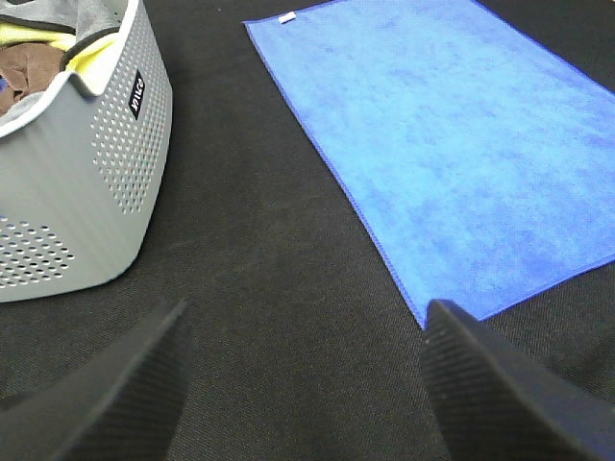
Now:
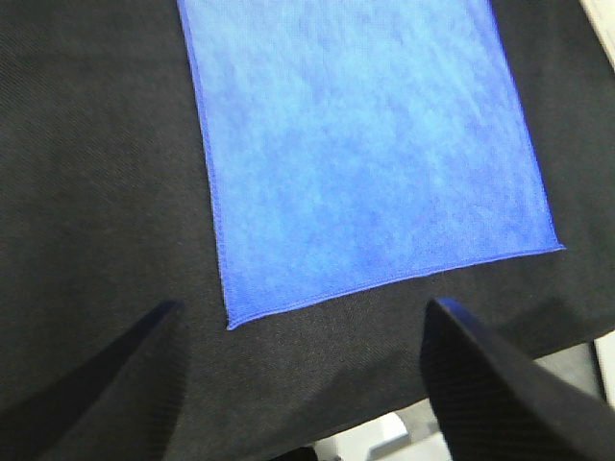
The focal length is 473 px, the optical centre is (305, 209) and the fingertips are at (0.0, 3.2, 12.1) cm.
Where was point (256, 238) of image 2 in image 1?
[428, 277]
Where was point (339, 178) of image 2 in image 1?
[481, 217]
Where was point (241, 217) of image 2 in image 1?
[410, 266]
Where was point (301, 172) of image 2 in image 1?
[446, 224]
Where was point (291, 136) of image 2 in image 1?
[428, 204]
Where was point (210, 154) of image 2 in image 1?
[373, 234]
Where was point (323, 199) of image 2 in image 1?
[473, 235]
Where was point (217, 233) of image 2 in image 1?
[396, 281]
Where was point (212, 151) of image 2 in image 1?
[374, 231]
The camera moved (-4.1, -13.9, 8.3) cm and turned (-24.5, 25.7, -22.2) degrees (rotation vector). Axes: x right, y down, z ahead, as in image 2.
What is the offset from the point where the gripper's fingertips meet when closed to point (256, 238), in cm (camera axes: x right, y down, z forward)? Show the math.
Match in image 1: (428, 277)
Lens distortion: small
With the camera's turn undone = (428, 277) rotated by (24.5, -25.7, 22.2) degrees = (220, 73)
Parallax in y = 73 - 238 = -165 px
Pixels from centre = 73 - 209 = -136 px
Depth = (focal length * move down - pixels from centre * move ahead) / parallax = (473 * (-13.9) - (-136) * 8.3) / (-165) = (-6574.7 - (-1128.8)) / (-165) = -5445.9 / (-165) = 33.0 cm
Right of the camera = (x - centre x) * depth / focal length = (256 - 305) * 33.0 / 473 = -3.4 cm
Down from the camera = (y - centre y) * depth / focal length = (238 - 209) * 33.0 / 473 = 2.0 cm
From the fingertips = (right, down, depth) - fingertips = (-3.4, 2.0, 33.0) - (0.0, 3.2, 12.1) = (-3.4, -1.2, 20.9) cm
Between the fingers? no
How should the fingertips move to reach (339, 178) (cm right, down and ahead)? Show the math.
Match in image 1: (481, 217)
Lens distortion: small
With the camera's turn undone = (481, 217) rotated by (24.5, -25.7, 22.2) degrees = (292, 38)
Parallax in y = 38 - 178 = -140 px
Pixels from centre = 38 - 209 = -171 px
Depth = (focal length * move down - pixels from centre * move ahead) / parallax = (473 * (-13.9) - (-171) * 8.3) / (-140) = (-6574.7 - (-1419.3)) / (-140) = -5155.4 / (-140) = 36.8 cm
Right of the camera = (x - centre x) * depth / focal length = (339 - 305) * 36.8 / 473 = 2.6 cm
Down from the camera = (y - centre y) * depth / focal length = (178 - 209) * 36.8 / 473 = -2.4 cm
From the fingertips = (right, down, depth) - fingertips = (2.6, -2.4, 36.8) - (0.0, 3.2, 12.1) = (2.6, -5.6, 24.7) cm
Between the fingers? no
